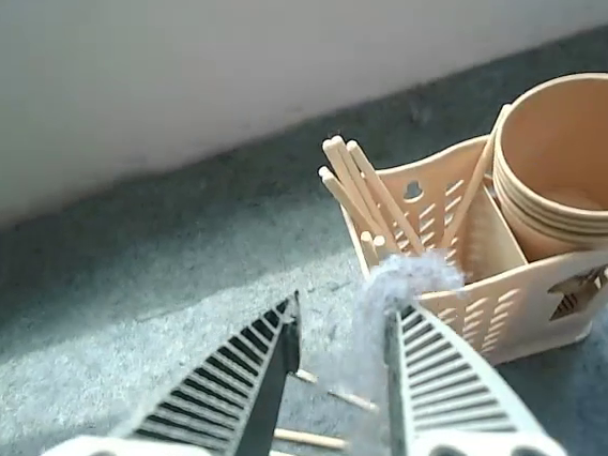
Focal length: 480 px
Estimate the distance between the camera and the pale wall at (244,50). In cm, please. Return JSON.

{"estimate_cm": 42.5}

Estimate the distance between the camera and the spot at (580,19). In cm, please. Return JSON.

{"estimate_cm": 47.5}

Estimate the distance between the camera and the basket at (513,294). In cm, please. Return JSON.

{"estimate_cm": 22.5}

